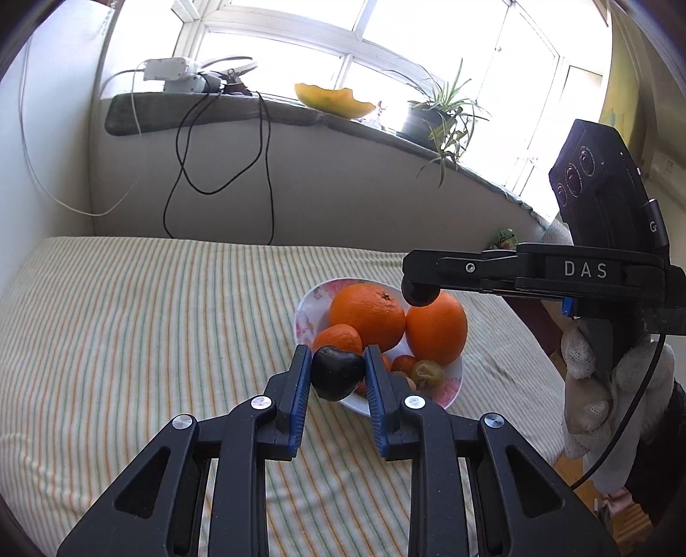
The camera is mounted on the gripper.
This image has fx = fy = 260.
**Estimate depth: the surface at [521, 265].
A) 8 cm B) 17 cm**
A

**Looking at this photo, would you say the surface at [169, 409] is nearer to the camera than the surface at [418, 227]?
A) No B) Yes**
B

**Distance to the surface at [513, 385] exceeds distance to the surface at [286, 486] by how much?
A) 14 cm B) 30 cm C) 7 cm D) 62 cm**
A

